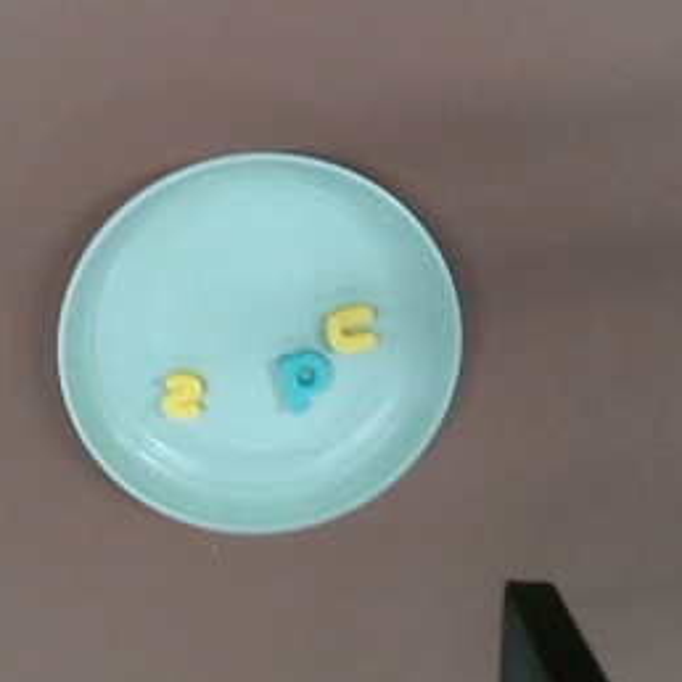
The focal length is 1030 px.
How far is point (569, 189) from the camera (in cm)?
52.2
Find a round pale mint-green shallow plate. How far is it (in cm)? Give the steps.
Pixel: (215, 273)
Edge pixels: (59, 343), (461, 343)
Span in pixels = 461 − 59 = 402 px
True span ≈ 19.8 cm
Distance from the camera = focal length × true span ÷ span in pixels = 1030 × 19.8 ÷ 402 = 50.7 cm
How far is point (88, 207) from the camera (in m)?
0.50
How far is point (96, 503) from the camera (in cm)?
54.4
